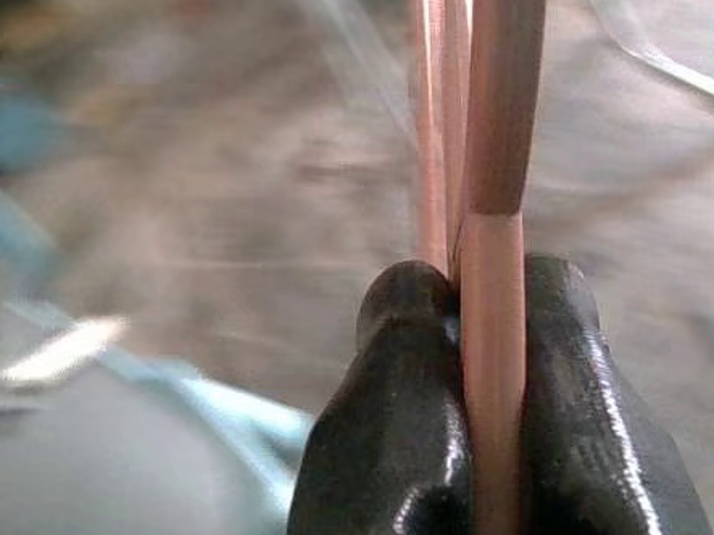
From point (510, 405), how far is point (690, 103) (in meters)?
1.05

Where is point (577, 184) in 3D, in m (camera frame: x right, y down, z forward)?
(0.339, -0.126, 0.975)

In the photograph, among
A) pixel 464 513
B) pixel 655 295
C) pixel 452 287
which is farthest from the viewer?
pixel 655 295

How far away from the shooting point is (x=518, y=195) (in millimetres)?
69

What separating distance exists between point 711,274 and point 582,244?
0.18 metres

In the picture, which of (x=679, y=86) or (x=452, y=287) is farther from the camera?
(x=679, y=86)

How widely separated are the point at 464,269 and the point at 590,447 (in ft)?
0.07

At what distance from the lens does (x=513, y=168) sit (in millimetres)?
67

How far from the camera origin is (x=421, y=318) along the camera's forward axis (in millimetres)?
71

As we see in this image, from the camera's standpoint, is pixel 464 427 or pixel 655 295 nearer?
pixel 464 427

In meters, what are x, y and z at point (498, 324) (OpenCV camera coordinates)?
(0.015, 0.006, 0.066)

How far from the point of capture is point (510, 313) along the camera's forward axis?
6.6cm

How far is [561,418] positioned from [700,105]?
3.441 feet

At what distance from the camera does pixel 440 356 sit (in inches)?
2.62

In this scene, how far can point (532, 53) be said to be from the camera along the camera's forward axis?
0.06 m

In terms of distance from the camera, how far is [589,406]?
5.8cm

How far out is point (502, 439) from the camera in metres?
0.06
